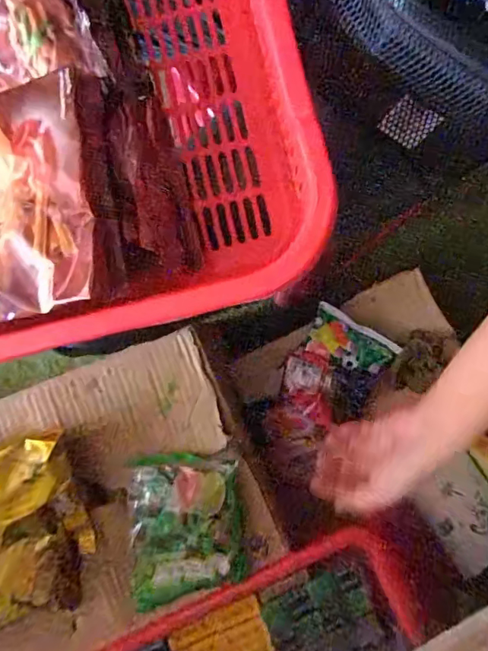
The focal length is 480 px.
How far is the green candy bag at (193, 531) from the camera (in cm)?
54.6
